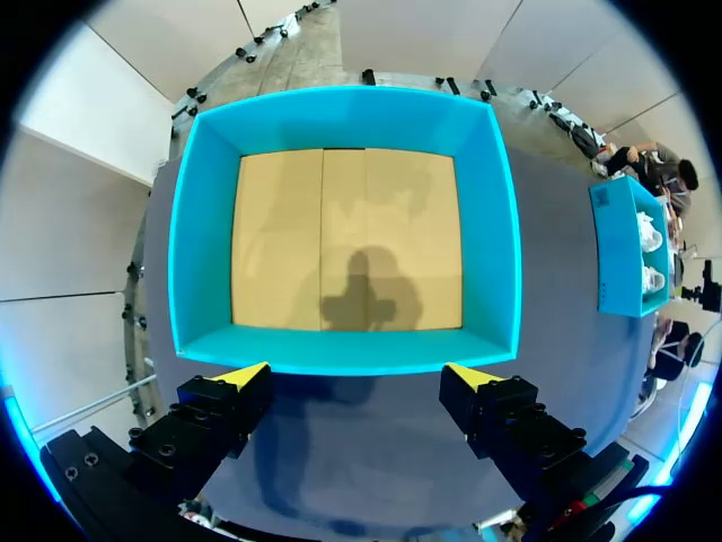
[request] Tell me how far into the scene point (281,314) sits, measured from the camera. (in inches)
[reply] 13.2
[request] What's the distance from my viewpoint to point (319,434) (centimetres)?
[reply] 34.1
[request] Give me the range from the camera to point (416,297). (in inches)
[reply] 13.3
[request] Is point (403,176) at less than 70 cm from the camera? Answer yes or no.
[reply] Yes.
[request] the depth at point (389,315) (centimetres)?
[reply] 33.6
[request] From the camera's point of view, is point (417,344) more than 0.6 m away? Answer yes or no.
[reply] No.
